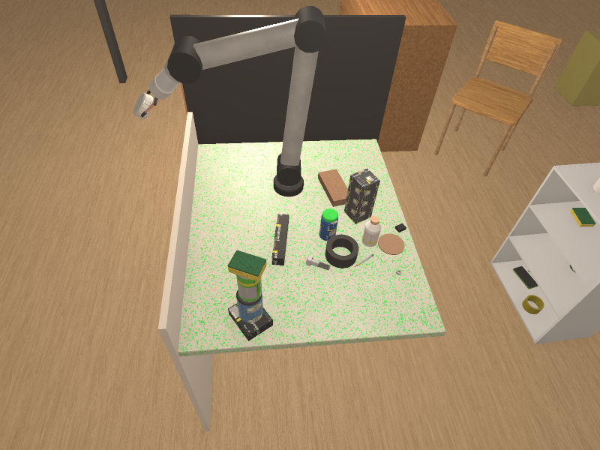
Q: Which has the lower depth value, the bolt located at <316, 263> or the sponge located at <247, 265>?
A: Looking at the bolt located at <316, 263> and the sponge located at <247, 265>, the camera sits closer to the sponge.
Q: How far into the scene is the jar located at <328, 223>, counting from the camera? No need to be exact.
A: In this image, the depth of the jar located at <328, 223> is roughly 1.4m.
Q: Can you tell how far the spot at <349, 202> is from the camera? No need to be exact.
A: The camera's distance to the spot at <349, 202> comes out to 1.5m.
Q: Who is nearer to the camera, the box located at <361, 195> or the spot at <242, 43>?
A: Of the box located at <361, 195> and the spot at <242, 43>, the lower depth value goes to the spot at <242, 43>.
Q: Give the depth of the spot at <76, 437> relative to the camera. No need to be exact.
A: Measured from the camera, the spot at <76, 437> is 1.7m away.
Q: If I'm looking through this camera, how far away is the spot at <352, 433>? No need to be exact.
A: Seen from the camera, the spot at <352, 433> lies at a depth of 1.8m.
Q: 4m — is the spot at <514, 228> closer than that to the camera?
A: yes
